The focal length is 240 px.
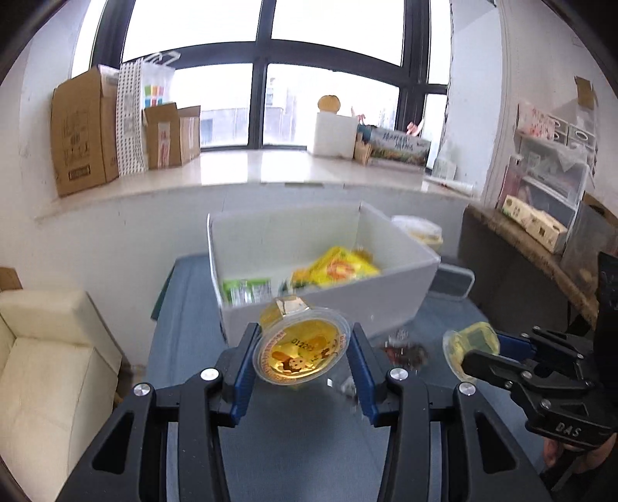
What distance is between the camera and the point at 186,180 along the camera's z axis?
1.551 ft

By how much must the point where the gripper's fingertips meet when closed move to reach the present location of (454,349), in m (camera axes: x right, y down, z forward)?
(0.109, 0.025, 0.010)

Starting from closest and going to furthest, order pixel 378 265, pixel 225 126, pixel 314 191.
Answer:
pixel 378 265, pixel 314 191, pixel 225 126

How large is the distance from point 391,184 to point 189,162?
25.03 inches

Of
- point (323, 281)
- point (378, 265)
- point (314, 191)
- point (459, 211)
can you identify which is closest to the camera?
point (323, 281)

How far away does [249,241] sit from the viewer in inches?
15.24

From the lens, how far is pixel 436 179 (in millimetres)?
746

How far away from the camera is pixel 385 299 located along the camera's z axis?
27.8 cm

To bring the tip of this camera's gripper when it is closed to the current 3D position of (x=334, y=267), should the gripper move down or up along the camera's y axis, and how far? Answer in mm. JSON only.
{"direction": "up", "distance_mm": 33}

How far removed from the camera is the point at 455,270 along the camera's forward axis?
372mm

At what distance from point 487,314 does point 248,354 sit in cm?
150.9

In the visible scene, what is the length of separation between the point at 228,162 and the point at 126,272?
0.438 meters

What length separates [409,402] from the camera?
0.202 feet

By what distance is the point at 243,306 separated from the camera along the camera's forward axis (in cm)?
19.6

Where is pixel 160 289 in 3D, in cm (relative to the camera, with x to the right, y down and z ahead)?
(-38.9, 6.2, 55.0)

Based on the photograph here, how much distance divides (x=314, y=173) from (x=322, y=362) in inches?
21.82

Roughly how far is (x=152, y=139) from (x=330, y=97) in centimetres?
65.8

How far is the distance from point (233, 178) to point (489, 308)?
1449 millimetres

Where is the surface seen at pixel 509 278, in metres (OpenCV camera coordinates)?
(1.112, 0.064, 0.933)

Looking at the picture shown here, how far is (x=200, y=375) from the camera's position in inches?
3.03

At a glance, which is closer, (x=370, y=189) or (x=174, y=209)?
(x=174, y=209)

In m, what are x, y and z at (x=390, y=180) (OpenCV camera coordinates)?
(0.245, -0.247, 0.619)

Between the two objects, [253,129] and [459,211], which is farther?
[253,129]

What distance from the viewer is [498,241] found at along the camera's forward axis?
79.8cm

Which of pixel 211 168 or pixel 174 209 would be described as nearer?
pixel 174 209

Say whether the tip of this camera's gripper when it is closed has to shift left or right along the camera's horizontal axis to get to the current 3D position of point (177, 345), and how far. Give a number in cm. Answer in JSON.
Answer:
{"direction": "left", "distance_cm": 17.4}

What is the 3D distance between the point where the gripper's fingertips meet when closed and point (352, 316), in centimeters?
15.0
